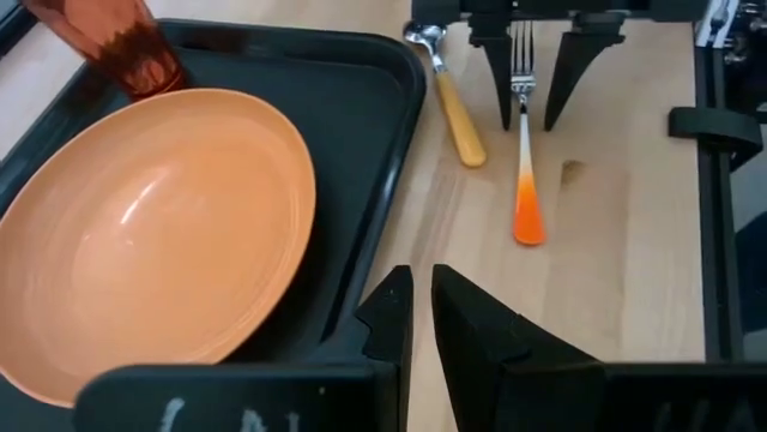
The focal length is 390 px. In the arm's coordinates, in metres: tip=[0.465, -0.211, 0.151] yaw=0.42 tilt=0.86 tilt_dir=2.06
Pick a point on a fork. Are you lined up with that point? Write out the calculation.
Fork: pixel (529, 221)
Where the gripper would land, going straight down: (424, 368)
Gap right in the picture ≈ 0.079 m
Gap up in the picture ≈ 0.095 m
Picture right, in the arm's axes = (cos(yaw), sin(yaw)) = (cos(0.42), sin(0.42)) = (0.913, 0.408)
Picture up, in the arm's axes = (-sin(yaw), cos(yaw)) = (-0.408, 0.913)
Move = gap right * picture right + gap up * picture up = 0.079 * (0.913, 0.408) + 0.095 * (-0.408, 0.913) = (0.033, 0.119) m
New position = tip + move = (0.465, -0.211) + (0.033, 0.119) = (0.498, -0.092) m
Distance to move = sqrt(0.033^2 + 0.119^2) = 0.123 m
Lined up (within 0.02 m)? 0.123 >= 0.02, so no
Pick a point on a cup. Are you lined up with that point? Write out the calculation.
Cup: pixel (108, 28)
Where the gripper would land, going straight down: (424, 368)
Gap right in the picture ≈ -0.245 m
Gap up in the picture ≈ 0.257 m
Picture right, in the arm's axes = (cos(yaw), sin(yaw)) = (cos(0.42), sin(0.42)) = (0.913, 0.408)
Picture up, in the arm's axes = (-sin(yaw), cos(yaw)) = (-0.408, 0.913)
Move = gap right * picture right + gap up * picture up = -0.245 * (0.913, 0.408) + 0.257 * (-0.408, 0.913) = (-0.329, 0.135) m
New position = tip + move = (0.465, -0.211) + (-0.329, 0.135) = (0.136, -0.076) m
Distance to move = sqrt((-0.329)^2 + 0.135^2) = 0.356 m
Lined up (within 0.02 m)? 0.356 >= 0.02, so no
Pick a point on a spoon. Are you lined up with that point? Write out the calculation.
Spoon: pixel (424, 35)
Where the gripper would land, going straight down: (424, 368)
Gap right in the picture ≈ 0.016 m
Gap up in the picture ≈ 0.294 m
Picture right, in the arm's axes = (cos(yaw), sin(yaw)) = (cos(0.42), sin(0.42)) = (0.913, 0.408)
Picture up, in the arm's axes = (-sin(yaw), cos(yaw)) = (-0.408, 0.913)
Move = gap right * picture right + gap up * picture up = 0.016 * (0.913, 0.408) + 0.294 * (-0.408, 0.913) = (-0.105, 0.275) m
New position = tip + move = (0.465, -0.211) + (-0.105, 0.275) = (0.360, 0.064) m
Distance to move = sqrt((-0.105)^2 + 0.275^2) = 0.294 m
Lined up (within 0.02 m)? 0.294 >= 0.02, so no
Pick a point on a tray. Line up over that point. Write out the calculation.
Tray: pixel (342, 79)
Where the gripper would land, going straight down: (424, 368)
Gap right in the picture ≈ -0.063 m
Gap up in the picture ≈ 0.256 m
Picture right, in the arm's axes = (cos(yaw), sin(yaw)) = (cos(0.42), sin(0.42)) = (0.913, 0.408)
Picture up, in the arm's axes = (-sin(yaw), cos(yaw)) = (-0.408, 0.913)
Move = gap right * picture right + gap up * picture up = -0.063 * (0.913, 0.408) + 0.256 * (-0.408, 0.913) = (-0.162, 0.208) m
New position = tip + move = (0.465, -0.211) + (-0.162, 0.208) = (0.303, -0.003) m
Distance to move = sqrt((-0.162)^2 + 0.208^2) = 0.264 m
Lined up before moving (within 0.02 m)? 0.264 >= 0.02, so no
